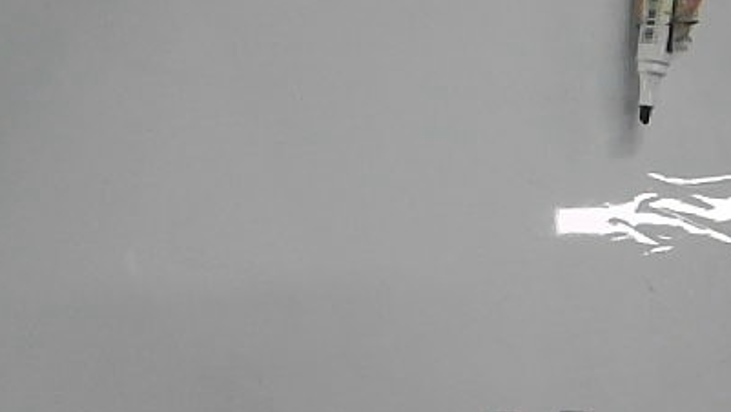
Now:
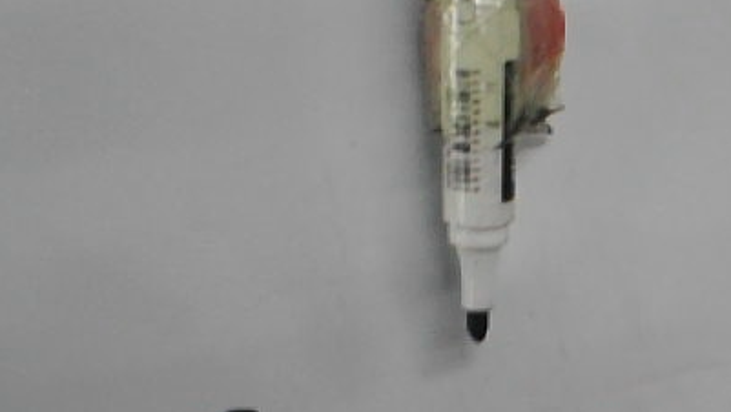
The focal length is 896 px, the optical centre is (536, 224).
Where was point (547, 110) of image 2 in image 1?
[693, 21]
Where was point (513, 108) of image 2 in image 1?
[676, 10]
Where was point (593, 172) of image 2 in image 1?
[710, 65]
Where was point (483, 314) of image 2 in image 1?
[649, 107]
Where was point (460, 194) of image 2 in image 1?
[646, 44]
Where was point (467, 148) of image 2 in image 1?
[653, 23]
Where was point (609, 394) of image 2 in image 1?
[706, 187]
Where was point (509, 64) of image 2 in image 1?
out of view
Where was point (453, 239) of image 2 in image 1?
[639, 68]
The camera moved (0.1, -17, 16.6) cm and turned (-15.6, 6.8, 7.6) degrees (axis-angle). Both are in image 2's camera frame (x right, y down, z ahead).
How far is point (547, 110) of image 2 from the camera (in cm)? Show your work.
Match in image 1: (693, 21)
Lens distortion: small
Corrected for the turn = (693, 21) rotated by (15.6, -6.8, -7.6) degrees = (548, -269)
Parallax in y = -269 - 110 = -379 px
Pixels from centre = -269 - 224 = -493 px
Depth = (focal length * move down - pixels from centre * move ahead) / parallax = (896 * (-17) - (-493) * 16.6) / (-379) = (-15232 - (-8183.8)) / (-379) = -7048.2 / (-379) = 18.6 cm
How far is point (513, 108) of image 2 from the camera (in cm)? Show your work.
Match in image 1: (676, 10)
Lens distortion: small
Corrected for the turn = (676, 10) rotated by (15.6, -6.8, -7.6) degrees = (528, -281)
Parallax in y = -281 - 108 = -389 px
Pixels from centre = -281 - 224 = -505 px
Depth = (focal length * move down - pixels from centre * move ahead) / parallax = (896 * (-17) - (-505) * 16.6) / (-389) = (-15232 - (-8383)) / (-389) = -6849 / (-389) = 17.6 cm
